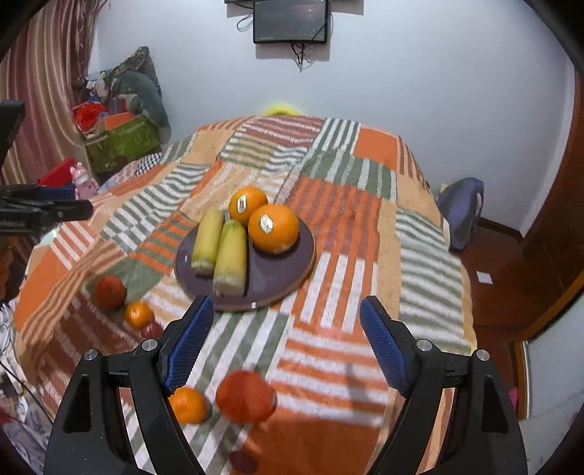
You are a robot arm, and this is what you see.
Question: Range to the small dark red fruit near (151, 329)? Round it. Write numbers in words.
Answer: Twenty-one centimetres.

Question: Range to the blue bag near (461, 211)? Round it. Write numbers in words.
Answer: One hundred centimetres.

Question: Range to the red tomato near (110, 291)? Round it. Write numbers in words.
Answer: Twenty-three centimetres.

Question: Range to the dark purple plate near (277, 269)? Round it. Write numbers in words.
Answer: Twenty-eight centimetres.

Question: Range to the spot at (135, 262)? Round it. Write numbers in words.
Answer: Thirty centimetres.

Question: Range to the spot at (262, 263)? Round it. Write numbers in words.
Answer: Twenty-nine centimetres.

